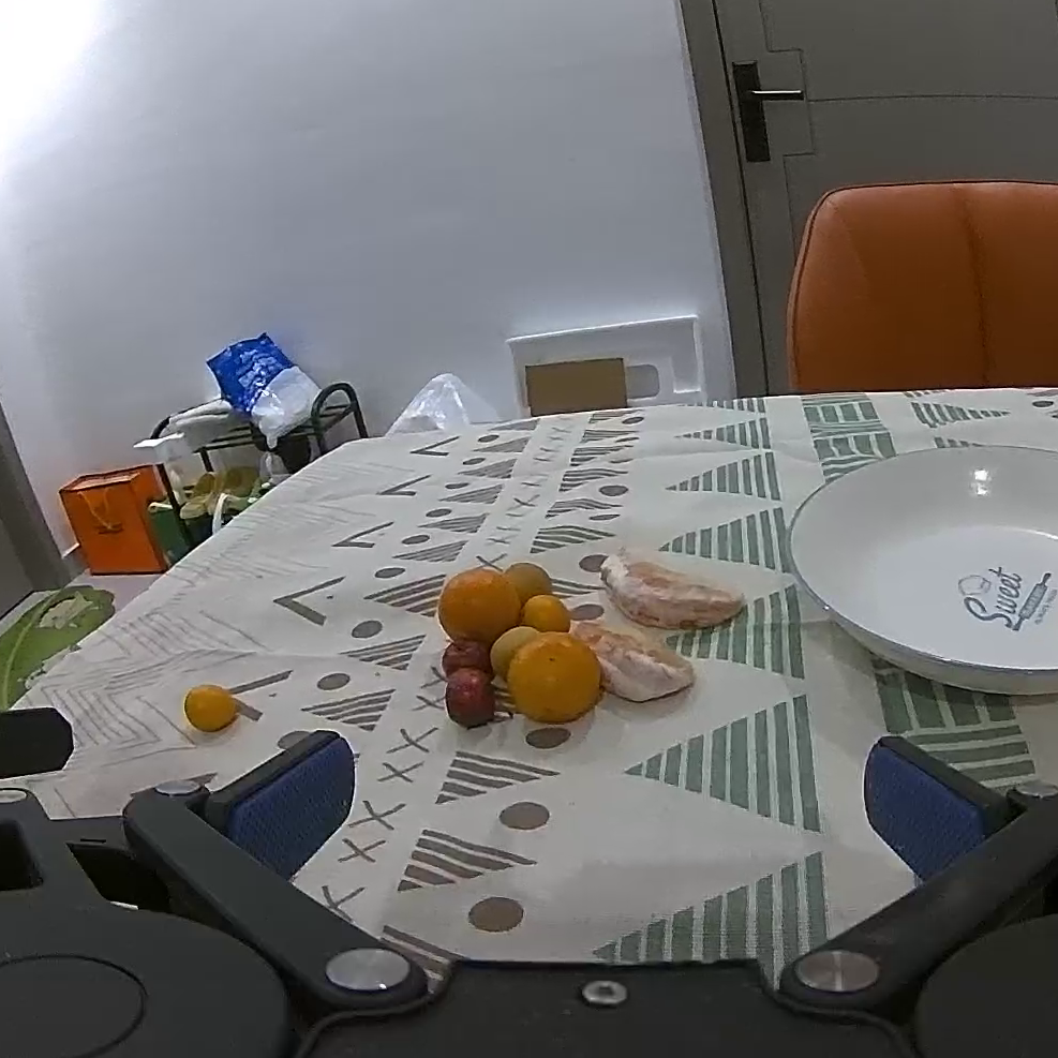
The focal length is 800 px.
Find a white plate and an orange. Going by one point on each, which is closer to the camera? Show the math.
White plate: at (989, 568), depth ≈ 37.2 cm
Orange: at (555, 670), depth ≈ 33.1 cm
Depths: 33.1 < 37.2
Closer to the camera: orange
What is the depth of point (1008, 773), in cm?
26.4
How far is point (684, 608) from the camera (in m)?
0.380
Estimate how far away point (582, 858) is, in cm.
26.9
